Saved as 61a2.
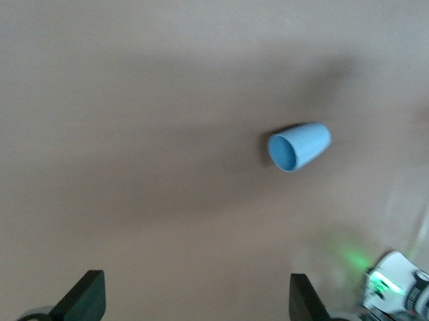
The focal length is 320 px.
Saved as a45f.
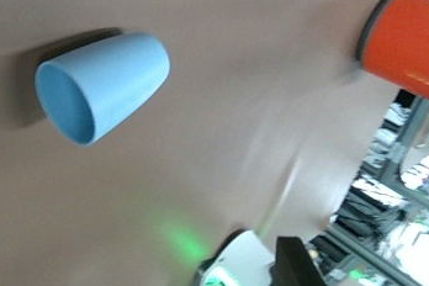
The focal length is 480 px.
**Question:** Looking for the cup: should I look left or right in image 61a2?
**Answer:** right

